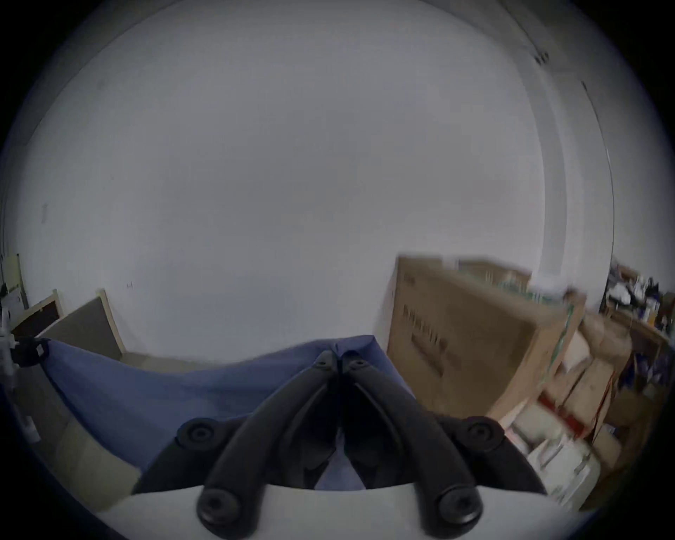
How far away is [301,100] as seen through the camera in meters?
0.57

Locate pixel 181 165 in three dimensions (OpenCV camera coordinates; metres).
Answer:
(-0.600, -0.403, 0.544)

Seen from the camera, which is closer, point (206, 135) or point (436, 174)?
point (206, 135)

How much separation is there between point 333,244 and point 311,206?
16.4 centimetres

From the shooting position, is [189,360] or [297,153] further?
[189,360]

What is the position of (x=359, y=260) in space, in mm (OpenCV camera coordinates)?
(88, -40, 784)

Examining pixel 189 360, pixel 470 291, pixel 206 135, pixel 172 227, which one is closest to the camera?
pixel 470 291

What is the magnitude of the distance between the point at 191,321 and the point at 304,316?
0.52 m

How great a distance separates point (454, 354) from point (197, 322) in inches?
38.08

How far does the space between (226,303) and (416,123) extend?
1096 millimetres

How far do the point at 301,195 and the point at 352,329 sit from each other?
0.60 meters

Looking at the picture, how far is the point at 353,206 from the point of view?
71.9 centimetres

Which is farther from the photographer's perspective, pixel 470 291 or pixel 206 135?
pixel 206 135

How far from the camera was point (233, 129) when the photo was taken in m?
0.56

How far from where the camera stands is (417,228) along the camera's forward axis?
79.2 centimetres

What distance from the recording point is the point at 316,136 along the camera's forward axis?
0.62 metres

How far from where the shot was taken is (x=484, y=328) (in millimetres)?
356

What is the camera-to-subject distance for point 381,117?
2.083 feet

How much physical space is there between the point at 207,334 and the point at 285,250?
0.53 meters

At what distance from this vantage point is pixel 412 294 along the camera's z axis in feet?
2.29

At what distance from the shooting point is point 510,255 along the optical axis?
962 millimetres

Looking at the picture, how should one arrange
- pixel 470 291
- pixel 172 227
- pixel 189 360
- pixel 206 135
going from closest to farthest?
1. pixel 470 291
2. pixel 206 135
3. pixel 172 227
4. pixel 189 360

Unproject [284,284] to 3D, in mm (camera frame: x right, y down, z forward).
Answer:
(-204, 56, 750)
